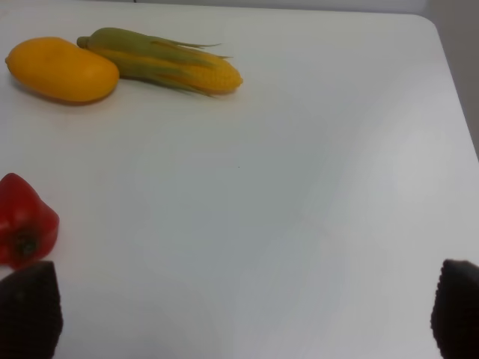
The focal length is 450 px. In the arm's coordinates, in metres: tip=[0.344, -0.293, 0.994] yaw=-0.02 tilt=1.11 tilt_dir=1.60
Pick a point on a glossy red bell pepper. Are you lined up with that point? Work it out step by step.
Glossy red bell pepper: at (28, 222)
Going straight down, the gripper lands: below the picture
Error right in the picture ≈ -0.173 m
Error up in the picture ≈ 0.152 m
Picture right, in the arm's axes = (cos(yaw), sin(yaw)) = (cos(-0.02), sin(-0.02)) = (1.000, -0.020)
Picture up, in the arm's axes = (-sin(yaw), cos(yaw)) = (0.020, 1.000)
Move = error right · picture right + error up · picture up = -0.173 · (1.000, -0.020) + 0.152 · (0.020, 1.000) = (-0.170, 0.155) m
Target = tip + move = (0.344, -0.293) + (-0.170, 0.155) = (0.174, -0.138) m
Distance to move = √((-0.170)² + 0.155²) = 0.230 m
Lined up (within 0.02 m)? 0.230 ≥ 0.02, so no
